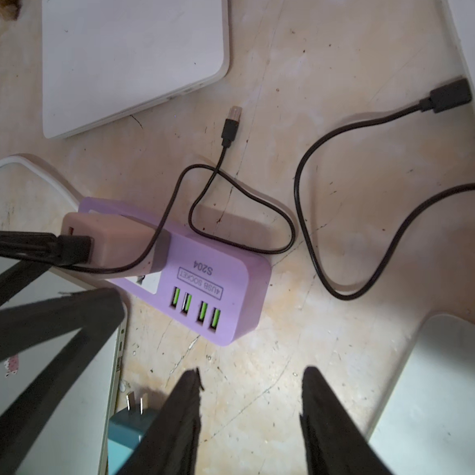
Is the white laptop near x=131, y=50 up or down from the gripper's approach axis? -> up
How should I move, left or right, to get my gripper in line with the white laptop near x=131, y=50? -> left
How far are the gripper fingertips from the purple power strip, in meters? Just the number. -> 0.073
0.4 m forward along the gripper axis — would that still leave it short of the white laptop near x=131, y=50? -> no
